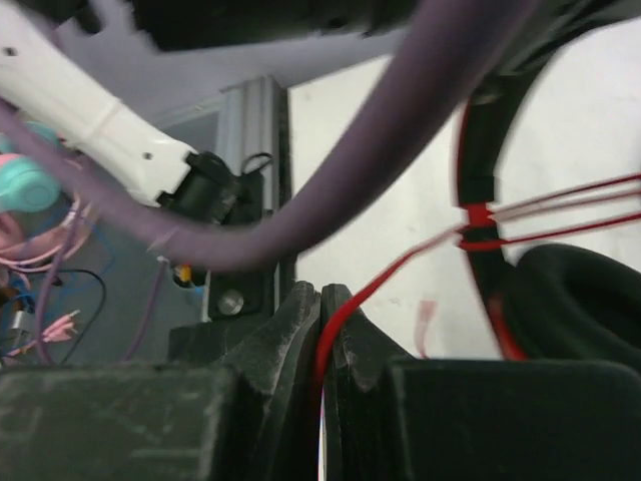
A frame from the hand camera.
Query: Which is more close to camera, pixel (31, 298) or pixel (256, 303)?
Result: Pixel (256, 303) is the nearer one.
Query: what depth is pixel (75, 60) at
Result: Looks like 64.1 centimetres.
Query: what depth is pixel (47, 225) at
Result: About 64.6 centimetres.
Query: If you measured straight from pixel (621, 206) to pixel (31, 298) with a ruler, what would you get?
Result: It comes to 73.9 centimetres.
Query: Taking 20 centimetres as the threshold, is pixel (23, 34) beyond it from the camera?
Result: yes
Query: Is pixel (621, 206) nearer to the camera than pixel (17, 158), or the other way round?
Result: It looks like pixel (621, 206) is nearer.
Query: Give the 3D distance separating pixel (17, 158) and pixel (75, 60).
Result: Around 16.9 centimetres.
